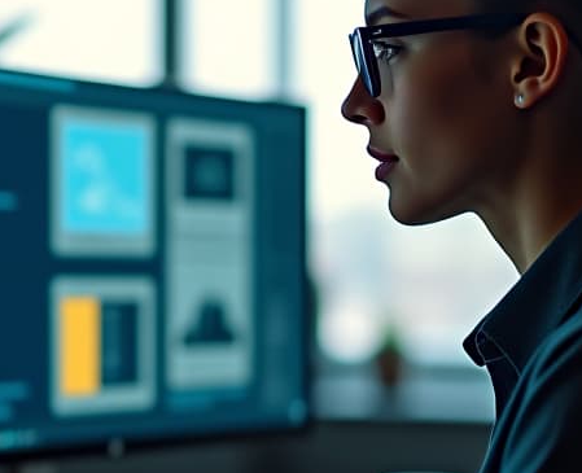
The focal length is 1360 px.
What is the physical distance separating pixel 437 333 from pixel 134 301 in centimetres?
164

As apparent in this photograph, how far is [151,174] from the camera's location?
1509mm

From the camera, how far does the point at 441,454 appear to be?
8.96 ft

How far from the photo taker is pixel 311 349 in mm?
1732

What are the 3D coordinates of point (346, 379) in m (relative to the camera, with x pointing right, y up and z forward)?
(0.12, -0.32, 3.05)

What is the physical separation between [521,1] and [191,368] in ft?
2.58

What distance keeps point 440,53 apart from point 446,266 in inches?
84.8

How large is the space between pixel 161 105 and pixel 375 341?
4.78 feet

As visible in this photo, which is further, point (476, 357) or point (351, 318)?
point (351, 318)

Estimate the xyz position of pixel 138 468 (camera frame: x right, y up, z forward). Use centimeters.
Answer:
(-32, -49, 285)

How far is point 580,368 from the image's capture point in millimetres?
721

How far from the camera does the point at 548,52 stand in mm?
862

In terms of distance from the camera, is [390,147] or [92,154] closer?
[390,147]

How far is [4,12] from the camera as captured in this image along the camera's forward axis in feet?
10.4

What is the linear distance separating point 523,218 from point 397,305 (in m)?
2.13

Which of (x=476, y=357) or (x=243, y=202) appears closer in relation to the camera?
(x=476, y=357)

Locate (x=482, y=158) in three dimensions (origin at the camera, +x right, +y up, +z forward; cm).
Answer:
(12, 5, 90)

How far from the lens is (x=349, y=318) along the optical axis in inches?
120

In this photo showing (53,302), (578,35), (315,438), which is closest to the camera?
(578,35)

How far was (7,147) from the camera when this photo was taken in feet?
4.49

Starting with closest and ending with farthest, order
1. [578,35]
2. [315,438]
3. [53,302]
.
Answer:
1. [578,35]
2. [53,302]
3. [315,438]

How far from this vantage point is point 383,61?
36.5 inches

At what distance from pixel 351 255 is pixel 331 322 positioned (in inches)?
6.1
